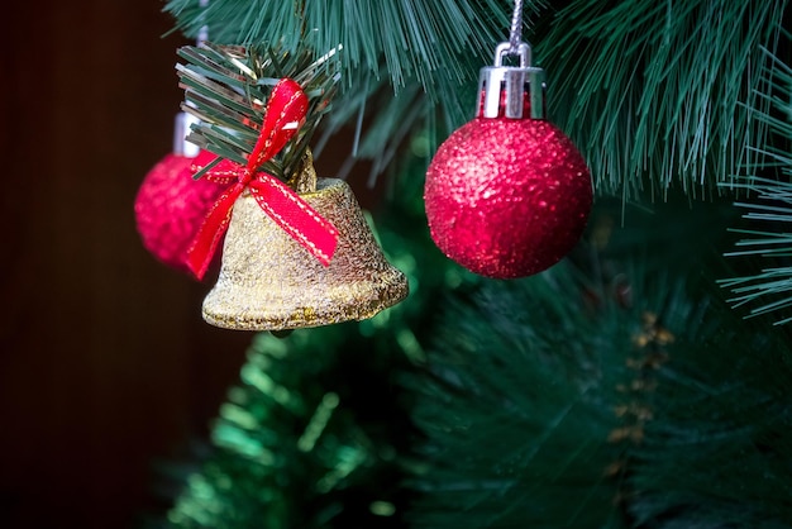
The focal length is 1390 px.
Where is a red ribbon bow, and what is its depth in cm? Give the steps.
Location: (266, 187)
Edges: (200, 279), (296, 84)
Apparent size = √((296 - 200)² + (279 - 84)²) = 217 px
Physical size ≈ 5.7 cm
Depth = focal length · physical size / apparent size = 1390 · 5.7 / 217 = 36.5 cm
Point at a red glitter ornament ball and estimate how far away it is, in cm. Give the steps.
Location: (507, 196)
Edges: (426, 215), (590, 177)
Apparent size = √((590 - 426)² + (215 - 177)²) = 168 px
Physical size ≈ 3.9 cm
Depth = focal length · physical size / apparent size = 1390 · 3.9 / 168 = 32.3 cm
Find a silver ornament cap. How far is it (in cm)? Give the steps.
Location: (511, 86)
Edges: (511, 43), (513, 118)
Apparent size = √((513 - 511)² + (118 - 43)²) = 75 px
Physical size ≈ 1.8 cm
Depth = focal length · physical size / apparent size = 1390 · 1.8 / 75 = 33.4 cm
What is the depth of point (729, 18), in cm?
34.7
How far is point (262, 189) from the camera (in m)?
0.371
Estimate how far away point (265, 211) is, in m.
0.373
